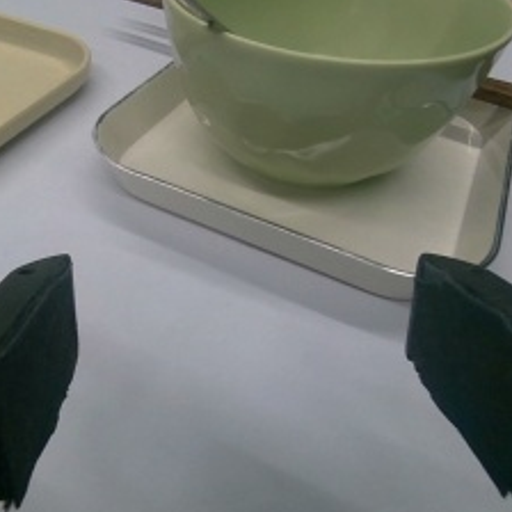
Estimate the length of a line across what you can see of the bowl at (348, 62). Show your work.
Real size ~ 9.4 cm
Edges: (184, 82), (478, 82)
Apparent size = 478 - 184 = 294 px
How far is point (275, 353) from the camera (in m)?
0.15
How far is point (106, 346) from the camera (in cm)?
15.0
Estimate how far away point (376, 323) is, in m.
0.16
